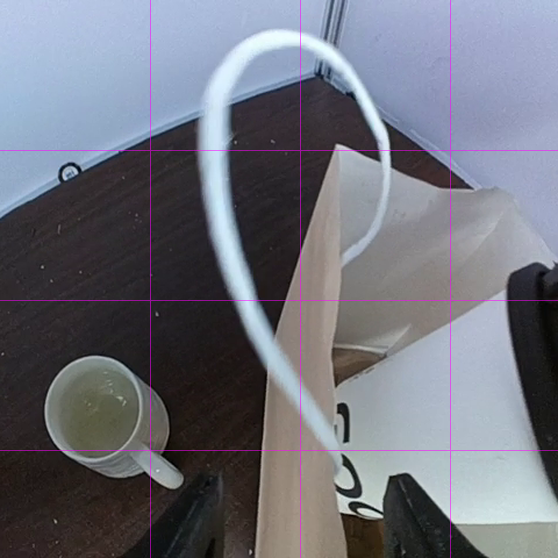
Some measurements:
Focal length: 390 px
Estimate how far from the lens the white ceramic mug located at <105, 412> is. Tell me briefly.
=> Close to 34 cm.
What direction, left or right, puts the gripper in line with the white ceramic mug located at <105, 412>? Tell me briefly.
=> Left for the white ceramic mug located at <105, 412>.
